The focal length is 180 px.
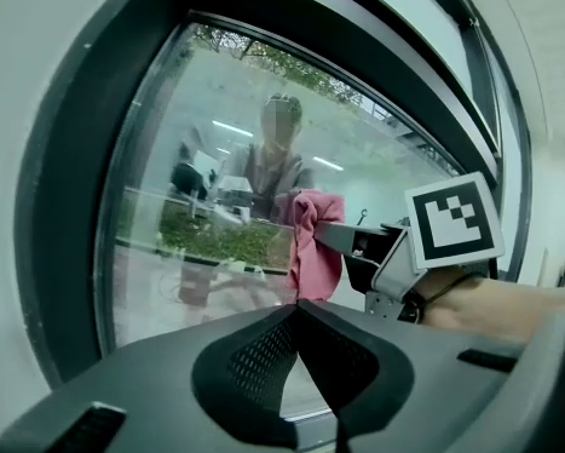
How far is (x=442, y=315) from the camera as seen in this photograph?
11.5 cm

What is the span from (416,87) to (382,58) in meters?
0.081

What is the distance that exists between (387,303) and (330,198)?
5.24 inches

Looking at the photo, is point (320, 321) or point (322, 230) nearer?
point (320, 321)

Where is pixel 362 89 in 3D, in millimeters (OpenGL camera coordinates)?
(142, 247, -258)

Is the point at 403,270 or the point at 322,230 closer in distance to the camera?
the point at 403,270

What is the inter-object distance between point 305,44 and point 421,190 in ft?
0.891

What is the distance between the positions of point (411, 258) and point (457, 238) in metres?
0.037

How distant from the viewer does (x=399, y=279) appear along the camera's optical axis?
12.2 cm

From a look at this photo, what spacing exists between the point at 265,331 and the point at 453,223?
139 millimetres

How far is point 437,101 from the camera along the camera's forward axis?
0.695 ft

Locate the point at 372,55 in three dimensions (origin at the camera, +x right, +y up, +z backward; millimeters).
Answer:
(128, 250, -183)

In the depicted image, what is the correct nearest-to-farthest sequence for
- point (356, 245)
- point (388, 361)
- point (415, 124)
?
point (388, 361), point (356, 245), point (415, 124)

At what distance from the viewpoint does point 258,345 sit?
7.1 cm

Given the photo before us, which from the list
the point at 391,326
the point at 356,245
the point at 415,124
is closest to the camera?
the point at 391,326

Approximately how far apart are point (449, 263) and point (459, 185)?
57 millimetres

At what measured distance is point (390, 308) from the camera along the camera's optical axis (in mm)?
140

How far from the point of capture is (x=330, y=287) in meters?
0.217

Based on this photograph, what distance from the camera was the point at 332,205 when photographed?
21.9 centimetres

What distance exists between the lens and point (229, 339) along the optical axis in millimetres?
67

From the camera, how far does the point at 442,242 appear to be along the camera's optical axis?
103 mm

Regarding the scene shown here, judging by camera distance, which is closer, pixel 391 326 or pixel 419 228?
pixel 391 326

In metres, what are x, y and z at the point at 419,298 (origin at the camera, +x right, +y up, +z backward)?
(0.115, -0.064, -0.127)
